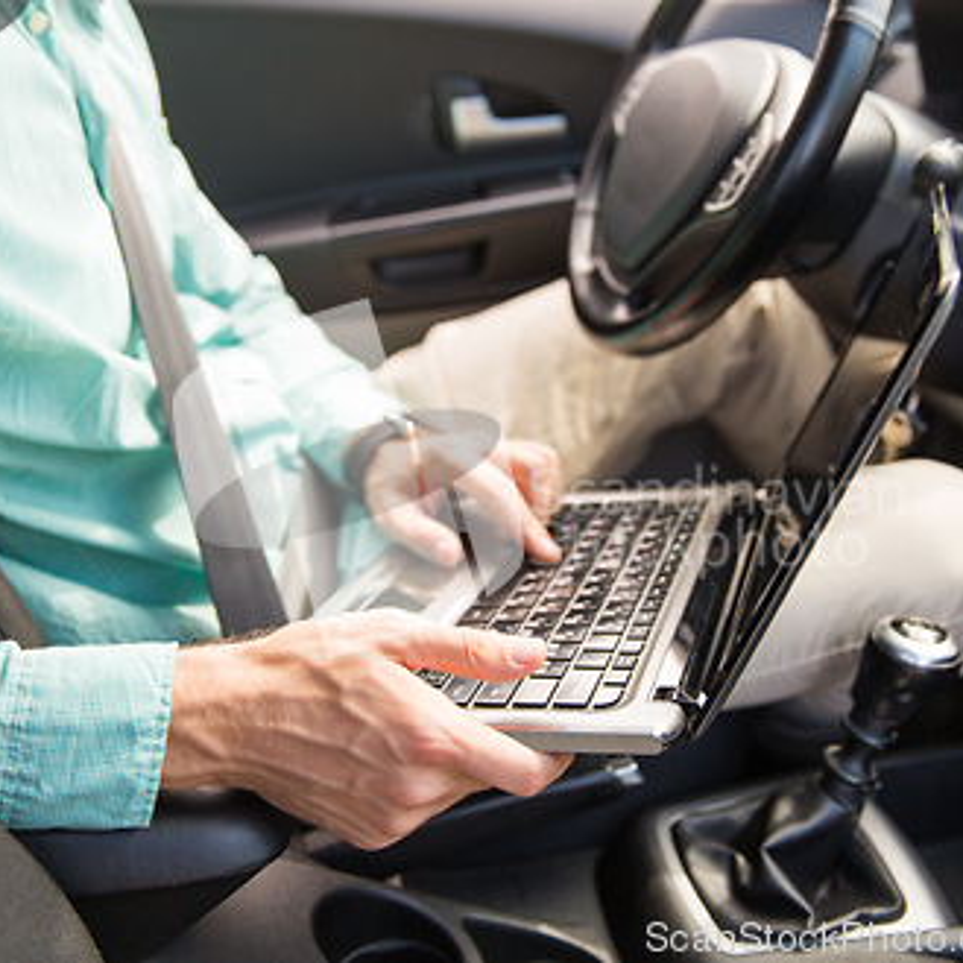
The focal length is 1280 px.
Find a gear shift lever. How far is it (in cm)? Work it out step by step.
Pixel: (823, 809)
Edges: (736, 926), (938, 627)
Apparent span = √((938 − 736)² + (926 − 627)²) = 361 px
Actual span ≈ 21.5 cm
Distance from the camera = focal length × actual span / apparent span = 1280 × 21.5 / 361 = 76.2 cm
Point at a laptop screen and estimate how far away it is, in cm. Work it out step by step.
Pixel: (829, 455)
Edges: (695, 736), (946, 209)
Apparent span = √((946 − 695)² + (736 − 209)²) = 584 px
Actual span ≈ 34.9 cm
Distance from the camera = focal length × actual span / apparent span = 1280 × 34.9 / 584 = 76.5 cm
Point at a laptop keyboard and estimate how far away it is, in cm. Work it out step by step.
Pixel: (583, 607)
Edges: (484, 706), (680, 504)
Apparent span = √((680 − 484)² + (706 − 504)²) = 281 px
Actual span ≈ 16.2 cm
Distance from the camera = focal length × actual span / apparent span = 1280 × 16.2 / 281 = 73.8 cm
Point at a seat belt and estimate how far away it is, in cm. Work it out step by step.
Pixel: (194, 425)
Edges: (112, 133), (259, 630)
Apparent span = √((259 − 112)² + (630 − 133)²) = 518 px
Actual span ≈ 30.5 cm
Distance from the camera = focal length × actual span / apparent span = 1280 × 30.5 / 518 = 75.4 cm
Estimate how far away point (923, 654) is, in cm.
71.7
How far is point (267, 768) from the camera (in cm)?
61.7
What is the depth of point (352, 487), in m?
0.84
